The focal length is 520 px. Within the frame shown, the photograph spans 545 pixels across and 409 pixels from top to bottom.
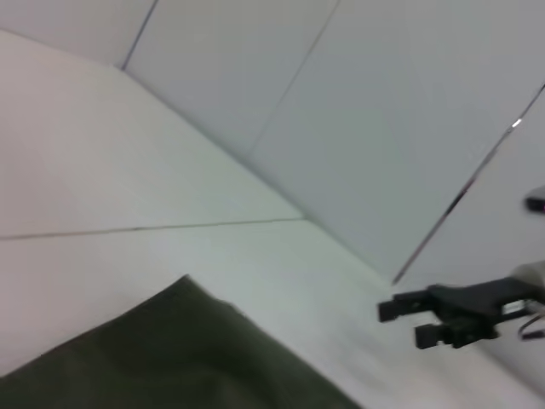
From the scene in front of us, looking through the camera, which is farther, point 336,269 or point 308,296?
point 336,269

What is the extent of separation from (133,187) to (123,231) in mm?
121

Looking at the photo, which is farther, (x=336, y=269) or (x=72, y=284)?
(x=336, y=269)

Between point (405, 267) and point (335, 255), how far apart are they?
12.9 cm

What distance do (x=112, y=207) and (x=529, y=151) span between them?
62.4cm

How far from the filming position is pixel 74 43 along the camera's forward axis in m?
1.043

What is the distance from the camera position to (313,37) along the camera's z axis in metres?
0.978

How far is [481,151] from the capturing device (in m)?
0.839

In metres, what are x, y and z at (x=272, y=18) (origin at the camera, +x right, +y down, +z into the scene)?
(0.012, -0.370, 1.015)

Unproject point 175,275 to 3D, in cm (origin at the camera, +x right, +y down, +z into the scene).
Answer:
(-9.2, 6.9, 52.6)

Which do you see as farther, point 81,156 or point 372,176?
point 372,176

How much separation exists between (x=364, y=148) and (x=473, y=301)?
464 millimetres

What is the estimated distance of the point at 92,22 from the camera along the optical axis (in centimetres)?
104.5

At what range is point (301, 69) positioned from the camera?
99.1cm

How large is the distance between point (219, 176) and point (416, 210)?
1.123 feet

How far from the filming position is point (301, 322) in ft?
1.928

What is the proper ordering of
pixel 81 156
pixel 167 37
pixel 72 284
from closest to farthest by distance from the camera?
pixel 72 284, pixel 81 156, pixel 167 37

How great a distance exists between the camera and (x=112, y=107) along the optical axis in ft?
2.917

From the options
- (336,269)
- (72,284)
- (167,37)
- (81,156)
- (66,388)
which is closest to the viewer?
(66,388)

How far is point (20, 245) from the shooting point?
1.417 ft

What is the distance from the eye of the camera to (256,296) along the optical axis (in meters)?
0.583

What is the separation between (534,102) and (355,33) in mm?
324

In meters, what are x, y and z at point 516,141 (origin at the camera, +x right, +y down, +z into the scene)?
(0.389, -0.104, 0.815)
